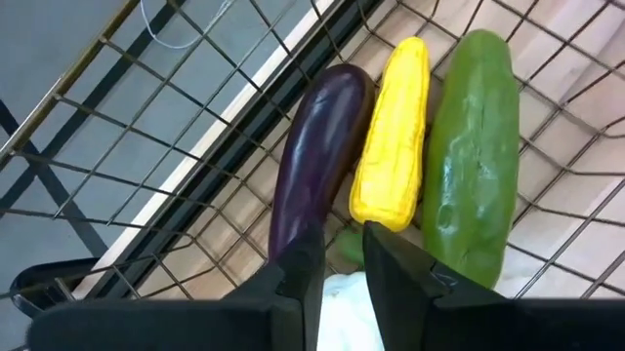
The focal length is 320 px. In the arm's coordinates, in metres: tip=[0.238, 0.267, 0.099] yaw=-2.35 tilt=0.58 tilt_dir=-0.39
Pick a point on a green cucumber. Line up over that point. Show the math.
Green cucumber: pixel (473, 146)
Going straight down, the gripper lands at: (369, 235)
Error right in the image ≈ 0.058 m
Error up in the image ≈ 0.044 m
Image right, in the arm's axes = (cos(yaw), sin(yaw)) = (cos(-2.35), sin(-2.35)) = (-0.703, -0.711)
Image up, in the arm's axes = (-sin(yaw), cos(yaw)) = (0.711, -0.703)
Move = error right × image right + error up × image up = 0.058 × (-0.703, -0.711) + 0.044 × (0.711, -0.703) = (-0.009, -0.072) m
Goal = tip + move = (0.238, 0.267) + (-0.009, -0.072) = (0.229, 0.195) m
Distance to move = √((-0.009)² + (-0.072)²) = 0.073 m
Already lined up (within 0.02 m)? 0.073 ≥ 0.02, so no
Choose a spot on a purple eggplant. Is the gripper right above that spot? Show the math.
Purple eggplant: pixel (317, 155)
Going straight down, the gripper lands at: (369, 235)
Error right in the image ≈ -0.024 m
Error up in the image ≈ 0.045 m
Image right, in the arm's axes = (cos(yaw), sin(yaw)) = (cos(-2.35), sin(-2.35)) = (-0.703, -0.711)
Image up, in the arm's axes = (-sin(yaw), cos(yaw)) = (0.711, -0.703)
Move = error right × image right + error up × image up = -0.024 × (-0.703, -0.711) + 0.045 × (0.711, -0.703) = (0.049, -0.015) m
Goal = tip + move = (0.238, 0.267) + (0.049, -0.015) = (0.287, 0.252) m
Distance to move = √(0.049² + (-0.015)²) = 0.051 m
Lined up (within 0.02 m)? 0.051 ≥ 0.02, so no
